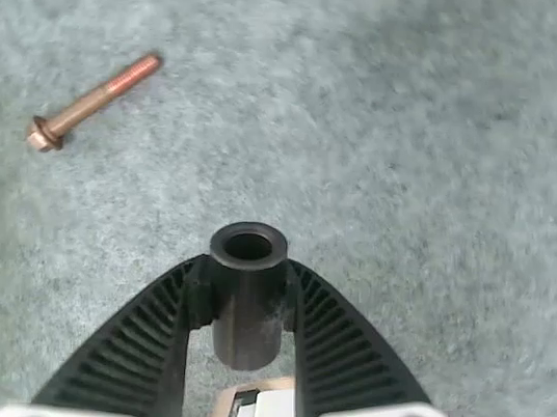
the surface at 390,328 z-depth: 25.6 centimeters.
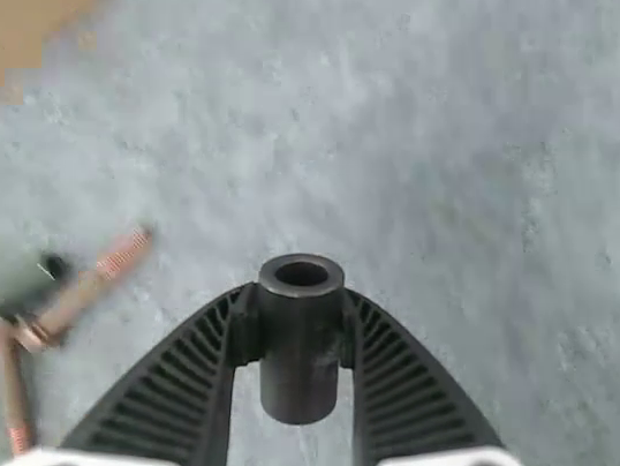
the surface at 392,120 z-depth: 24.1 centimeters.
